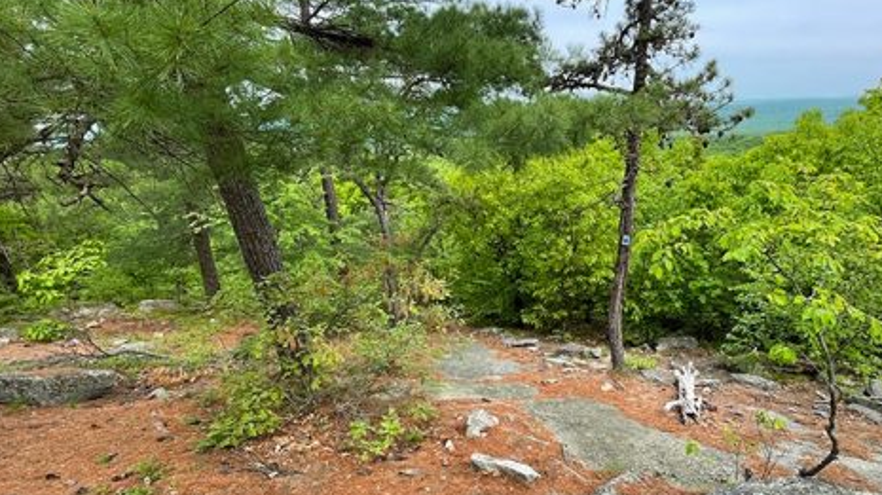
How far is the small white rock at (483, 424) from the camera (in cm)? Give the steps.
Edges: (464, 423), (499, 423)
Physical size ≈ 30.4 cm
Size in the image = 499 − 464 = 35 px
Focal length ≈ 500 px
Distance from the camera = focal length × physical size ÷ size in the image = 500 × 30.4 ÷ 35 = 434.3 cm
